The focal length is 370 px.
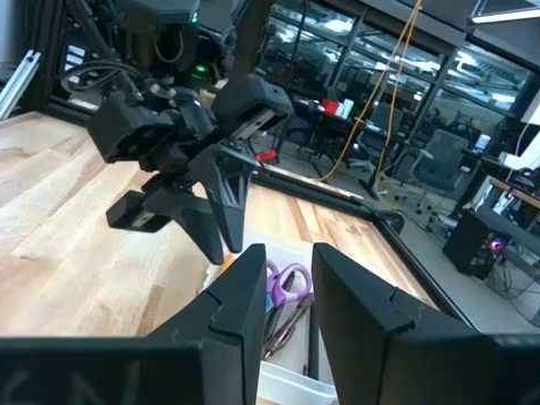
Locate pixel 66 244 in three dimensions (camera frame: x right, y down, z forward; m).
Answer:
(-0.211, 0.044, 0.374)

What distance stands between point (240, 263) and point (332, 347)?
0.101ft

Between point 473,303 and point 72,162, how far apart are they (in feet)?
9.670

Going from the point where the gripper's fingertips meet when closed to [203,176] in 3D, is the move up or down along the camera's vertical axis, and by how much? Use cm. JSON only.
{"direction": "up", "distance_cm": 3.7}

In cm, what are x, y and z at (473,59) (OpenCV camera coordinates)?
(239.3, -169.2, 431.2)

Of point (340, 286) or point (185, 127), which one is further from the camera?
point (185, 127)

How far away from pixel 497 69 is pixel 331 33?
2.045 m

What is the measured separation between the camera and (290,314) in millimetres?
397

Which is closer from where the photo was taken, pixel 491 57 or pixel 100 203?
pixel 100 203

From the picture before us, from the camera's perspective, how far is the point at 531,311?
113.66 inches

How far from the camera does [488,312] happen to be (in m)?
2.690

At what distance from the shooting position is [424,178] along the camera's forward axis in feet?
13.694

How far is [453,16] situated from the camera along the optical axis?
4322 millimetres

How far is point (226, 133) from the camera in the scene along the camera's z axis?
28.1 cm

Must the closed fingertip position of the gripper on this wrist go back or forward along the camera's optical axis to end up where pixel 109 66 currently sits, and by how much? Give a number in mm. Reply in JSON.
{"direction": "forward", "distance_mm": 150}

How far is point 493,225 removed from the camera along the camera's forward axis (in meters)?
3.149

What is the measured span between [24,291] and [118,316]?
79mm

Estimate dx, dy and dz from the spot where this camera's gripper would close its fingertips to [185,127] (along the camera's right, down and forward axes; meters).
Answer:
(-0.072, -0.074, 0.162)

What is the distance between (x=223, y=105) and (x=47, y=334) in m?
0.217

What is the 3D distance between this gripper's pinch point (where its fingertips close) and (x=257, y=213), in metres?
0.526

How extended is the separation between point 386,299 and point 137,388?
5.2 centimetres

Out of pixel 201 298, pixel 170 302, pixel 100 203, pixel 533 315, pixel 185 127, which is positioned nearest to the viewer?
pixel 201 298

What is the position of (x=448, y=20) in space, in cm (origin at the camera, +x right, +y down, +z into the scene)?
(211.9, -216.2, 433.9)

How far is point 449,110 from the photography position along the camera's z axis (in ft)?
14.418

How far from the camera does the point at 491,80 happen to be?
436.3cm

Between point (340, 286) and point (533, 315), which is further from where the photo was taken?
point (533, 315)

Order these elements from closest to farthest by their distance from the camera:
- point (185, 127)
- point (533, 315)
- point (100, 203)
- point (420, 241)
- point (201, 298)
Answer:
point (201, 298) → point (185, 127) → point (100, 203) → point (533, 315) → point (420, 241)
